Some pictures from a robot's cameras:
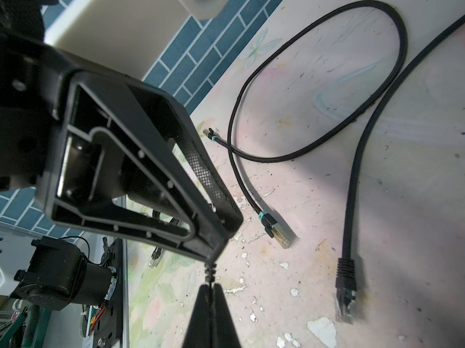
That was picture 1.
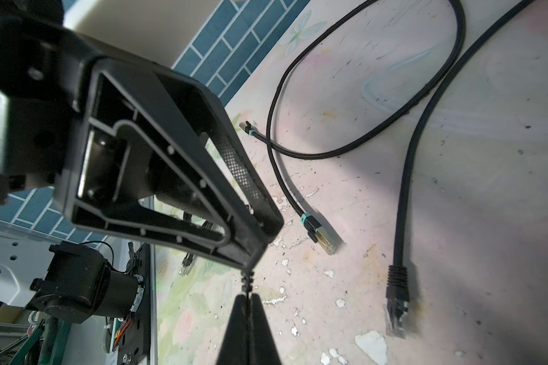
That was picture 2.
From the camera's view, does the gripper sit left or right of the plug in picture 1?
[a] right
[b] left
b
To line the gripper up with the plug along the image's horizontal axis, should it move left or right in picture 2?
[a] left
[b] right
b
